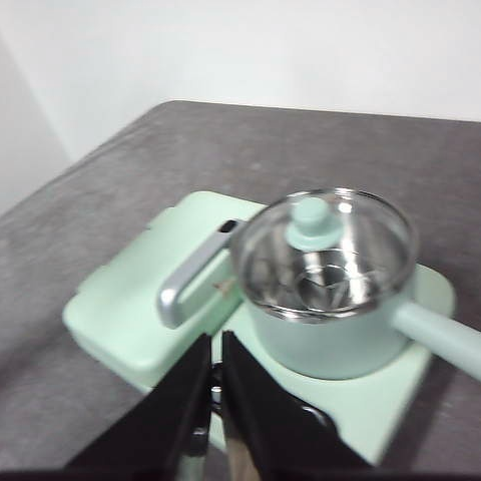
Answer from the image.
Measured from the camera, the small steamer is 338 millimeters away.
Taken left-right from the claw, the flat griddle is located 73 millimeters to the left.
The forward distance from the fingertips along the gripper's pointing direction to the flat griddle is 332 millimeters.
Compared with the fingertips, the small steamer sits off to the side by 84 millimeters to the right.
